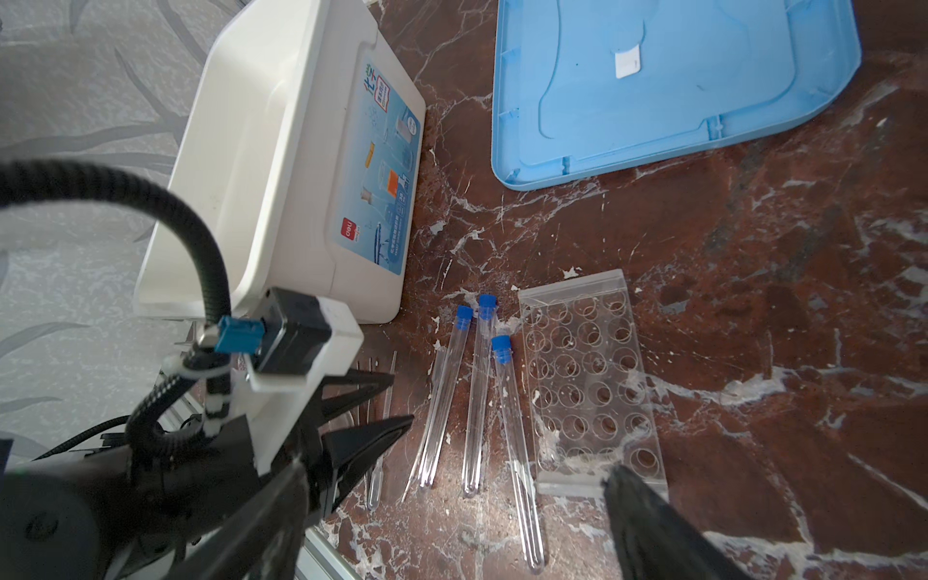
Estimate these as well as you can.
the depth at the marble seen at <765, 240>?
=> Maybe 21.3 cm.
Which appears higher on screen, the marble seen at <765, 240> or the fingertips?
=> In the picture, the marble seen at <765, 240> appears higher than the fingertips.
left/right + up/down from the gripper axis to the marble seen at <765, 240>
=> You'd move 20.7 cm right and 2.0 cm up.
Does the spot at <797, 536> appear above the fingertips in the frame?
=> No.
